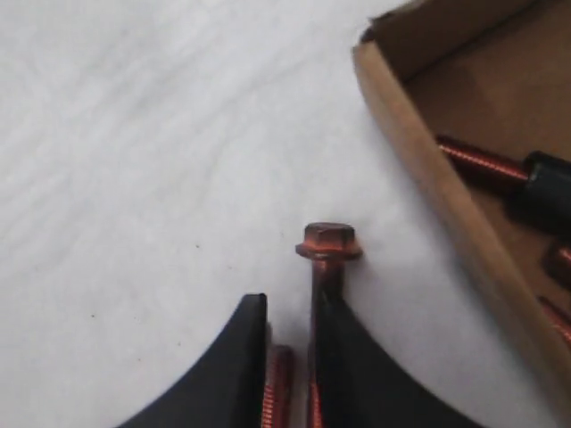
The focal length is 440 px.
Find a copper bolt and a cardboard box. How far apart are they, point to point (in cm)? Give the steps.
Copper bolt: at (502, 176), depth ≈ 12.5 cm
Cardboard box: at (473, 70), depth ≈ 13.6 cm
Gap across the image ≈ 3.3 cm
Depth gap = 13.6 − 12.5 = 1.1 cm
Total distance = √(gap across the image² + depth gap²) = √(3.3² + 1.1²) = 3.5 cm
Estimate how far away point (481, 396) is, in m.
0.135
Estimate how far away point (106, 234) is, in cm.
15.7
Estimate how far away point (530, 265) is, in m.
0.131
